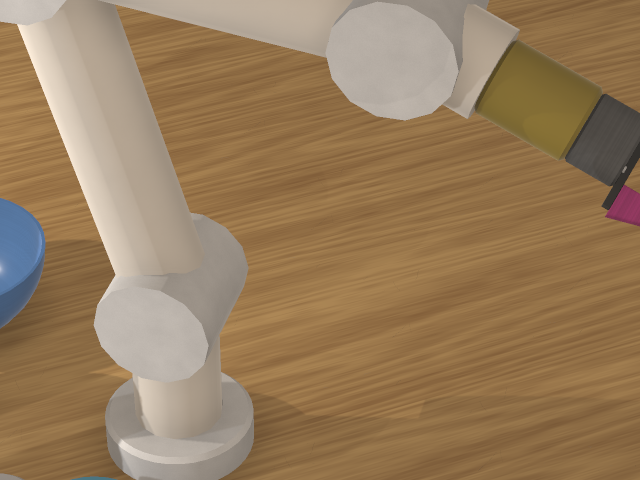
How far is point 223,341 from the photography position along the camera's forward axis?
5.740 feet

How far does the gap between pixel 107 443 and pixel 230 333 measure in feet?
0.608

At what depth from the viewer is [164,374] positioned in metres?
1.532

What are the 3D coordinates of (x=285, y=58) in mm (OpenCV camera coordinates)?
(-38, -201, 2139)

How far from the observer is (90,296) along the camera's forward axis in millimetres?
1802

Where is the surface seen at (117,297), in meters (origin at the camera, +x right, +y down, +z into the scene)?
(-0.157, 0.045, 1.497)

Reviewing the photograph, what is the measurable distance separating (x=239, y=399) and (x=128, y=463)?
0.110 metres

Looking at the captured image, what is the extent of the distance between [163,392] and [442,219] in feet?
1.439

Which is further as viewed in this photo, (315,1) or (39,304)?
(39,304)

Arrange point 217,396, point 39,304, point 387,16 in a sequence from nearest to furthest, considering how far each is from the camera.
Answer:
point 387,16 → point 217,396 → point 39,304

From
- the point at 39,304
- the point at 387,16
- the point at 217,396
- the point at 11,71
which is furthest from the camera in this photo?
the point at 11,71

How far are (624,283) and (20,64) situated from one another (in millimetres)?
729

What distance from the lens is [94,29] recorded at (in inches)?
54.80

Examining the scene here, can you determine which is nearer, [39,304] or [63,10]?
[63,10]

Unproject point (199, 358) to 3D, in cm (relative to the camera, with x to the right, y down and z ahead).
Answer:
(-9.4, 9.3, 151.1)

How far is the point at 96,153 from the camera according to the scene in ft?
4.720

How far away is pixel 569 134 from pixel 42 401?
22.79 inches

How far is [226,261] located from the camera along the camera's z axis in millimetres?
1544

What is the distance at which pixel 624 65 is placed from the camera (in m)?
2.128

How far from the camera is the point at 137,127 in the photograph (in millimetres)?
1441

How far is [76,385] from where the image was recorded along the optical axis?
5.581 ft

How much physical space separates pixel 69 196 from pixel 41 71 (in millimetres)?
523
